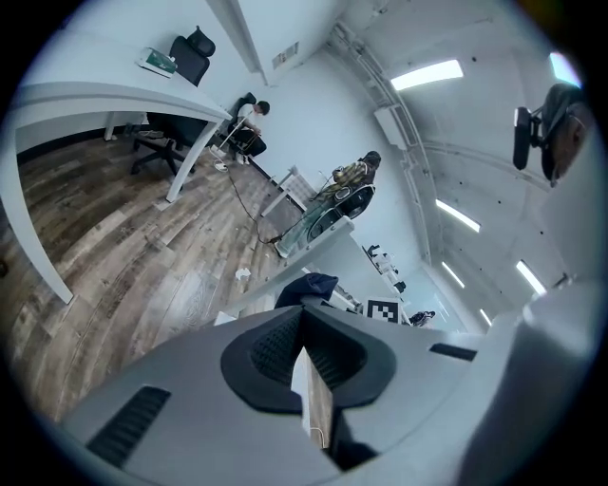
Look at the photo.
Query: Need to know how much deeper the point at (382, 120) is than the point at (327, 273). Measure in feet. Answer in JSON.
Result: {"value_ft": 6.4}
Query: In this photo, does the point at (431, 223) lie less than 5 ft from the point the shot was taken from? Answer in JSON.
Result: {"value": false}
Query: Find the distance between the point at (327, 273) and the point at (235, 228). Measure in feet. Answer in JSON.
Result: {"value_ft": 3.9}
